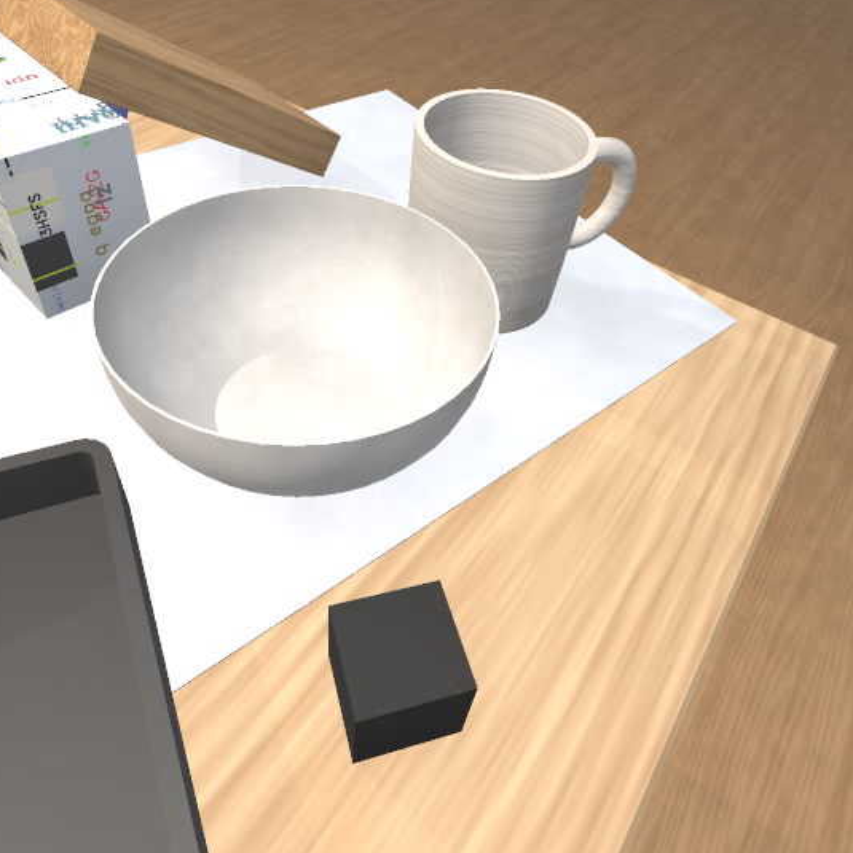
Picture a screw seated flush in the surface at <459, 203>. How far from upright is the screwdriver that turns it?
90 degrees
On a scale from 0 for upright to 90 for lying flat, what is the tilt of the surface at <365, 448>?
2 degrees
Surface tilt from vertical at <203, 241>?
10 degrees
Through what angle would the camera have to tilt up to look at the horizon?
49 degrees
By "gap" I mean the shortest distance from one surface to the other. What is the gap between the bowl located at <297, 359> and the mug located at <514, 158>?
0.015 metres
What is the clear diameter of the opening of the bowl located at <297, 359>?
0.121 metres
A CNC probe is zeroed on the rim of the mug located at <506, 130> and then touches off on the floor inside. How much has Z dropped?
0.072 metres
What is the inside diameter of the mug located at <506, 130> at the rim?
0.064 metres
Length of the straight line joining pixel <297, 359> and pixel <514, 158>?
0.133 metres
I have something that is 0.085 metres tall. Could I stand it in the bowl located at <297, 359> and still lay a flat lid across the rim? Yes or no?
no
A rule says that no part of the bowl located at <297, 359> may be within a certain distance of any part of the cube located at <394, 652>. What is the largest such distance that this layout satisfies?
0.032 metres
